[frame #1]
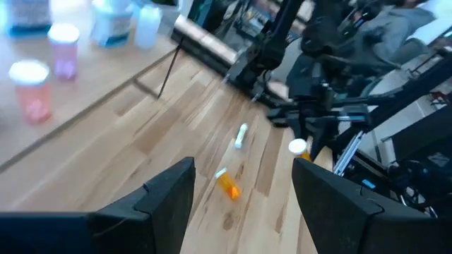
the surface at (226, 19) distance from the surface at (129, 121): 2473 mm
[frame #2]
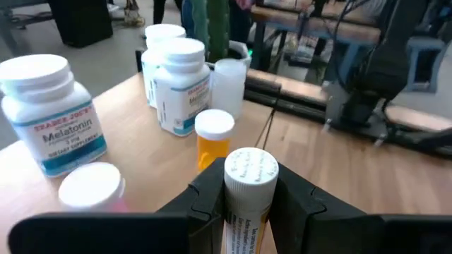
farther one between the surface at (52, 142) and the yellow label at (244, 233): the surface at (52, 142)
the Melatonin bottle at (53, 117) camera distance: 151 mm
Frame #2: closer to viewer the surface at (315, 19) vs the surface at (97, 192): the surface at (97, 192)
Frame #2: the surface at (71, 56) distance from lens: 2550 mm
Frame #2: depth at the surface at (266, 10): 1440 mm
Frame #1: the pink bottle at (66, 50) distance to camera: 254 mm
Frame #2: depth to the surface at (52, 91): 146 mm
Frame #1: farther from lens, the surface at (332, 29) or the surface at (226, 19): the surface at (226, 19)
